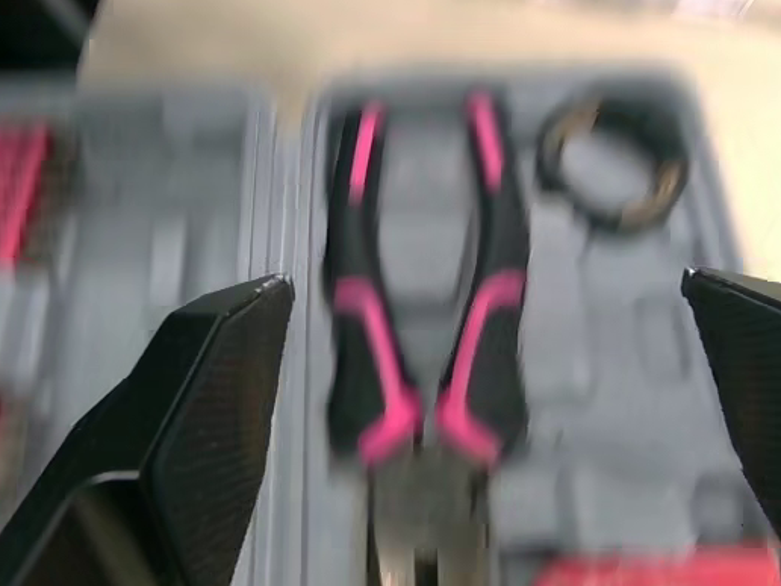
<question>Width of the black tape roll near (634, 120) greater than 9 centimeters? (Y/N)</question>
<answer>N.</answer>
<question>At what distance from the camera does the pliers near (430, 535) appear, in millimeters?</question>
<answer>145 millimeters.</answer>
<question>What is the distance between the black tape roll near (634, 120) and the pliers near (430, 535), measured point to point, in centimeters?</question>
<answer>13.8 centimeters.</answer>
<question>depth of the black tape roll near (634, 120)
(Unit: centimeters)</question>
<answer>19.3 centimeters.</answer>
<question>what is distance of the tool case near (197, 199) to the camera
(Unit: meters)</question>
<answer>0.185 meters.</answer>
